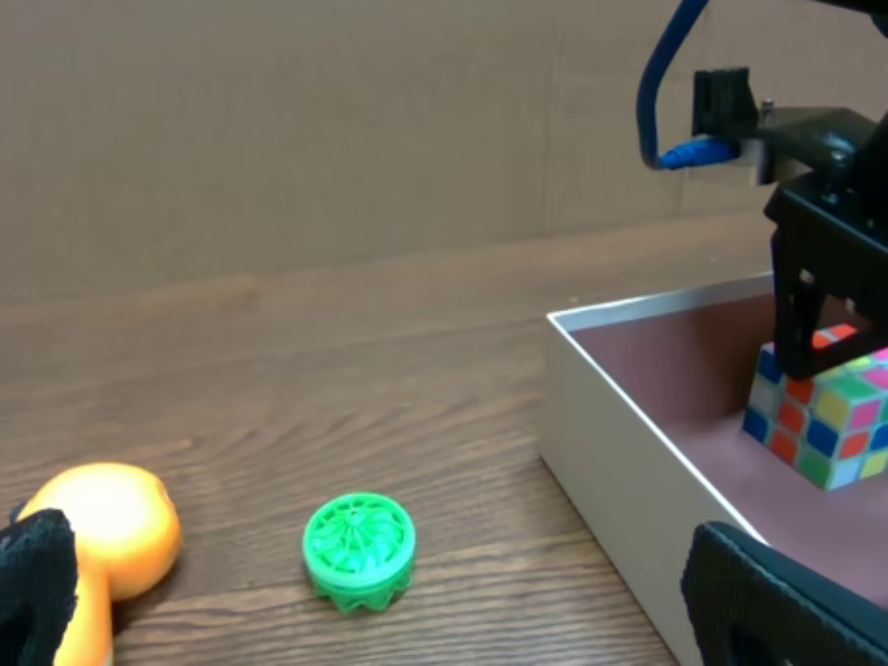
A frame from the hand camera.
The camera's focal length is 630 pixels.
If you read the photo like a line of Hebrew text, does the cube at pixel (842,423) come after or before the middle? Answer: before
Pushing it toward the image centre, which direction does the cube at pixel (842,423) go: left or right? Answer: left
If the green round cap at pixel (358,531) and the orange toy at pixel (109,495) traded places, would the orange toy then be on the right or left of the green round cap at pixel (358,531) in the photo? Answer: right
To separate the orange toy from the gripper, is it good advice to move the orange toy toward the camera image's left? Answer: yes
